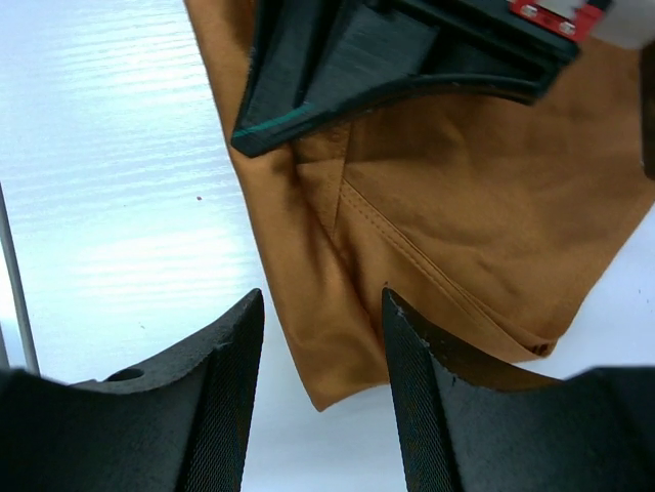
What is the distance between the camera and pixel (x=265, y=433) in inches? Answer: About 8.4 inches
What's the camera depth reading for pixel (x=34, y=277) in inches? Answer: About 7.7 inches
Which one is more in the foreground, pixel (x=342, y=449) or pixel (x=123, y=93)? Answer: Pixel (x=123, y=93)
How far away does pixel (x=290, y=166) sit from the point where this was shot in inches? Answer: About 7.2 inches
Work out how far pixel (x=19, y=166) is from the camera's viewpoint. Report lengths in inches. Answer: About 7.4 inches
How far away does pixel (x=467, y=214) sit from the point where this was shot in inches? Answer: About 7.9 inches
What distance is there between pixel (x=467, y=214) and pixel (x=123, y=93) in inches? Answer: About 6.9 inches
